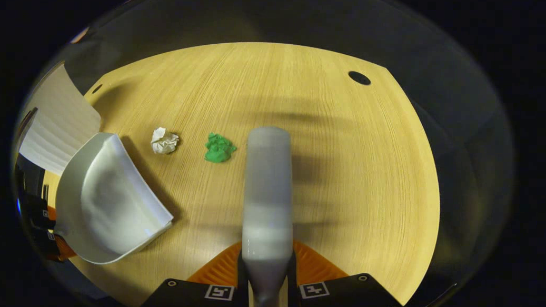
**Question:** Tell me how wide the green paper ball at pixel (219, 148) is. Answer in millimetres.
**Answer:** Somewhere near 34 millimetres.

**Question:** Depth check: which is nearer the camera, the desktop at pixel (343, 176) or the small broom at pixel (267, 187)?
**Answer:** That's the small broom.

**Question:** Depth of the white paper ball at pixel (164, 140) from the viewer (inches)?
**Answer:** About 7.4 inches.

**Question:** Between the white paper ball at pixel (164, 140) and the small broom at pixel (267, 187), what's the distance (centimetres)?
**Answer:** Somewhere around 15.9 centimetres.

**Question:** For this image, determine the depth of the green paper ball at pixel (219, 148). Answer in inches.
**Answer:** I'd say 7.3 inches.

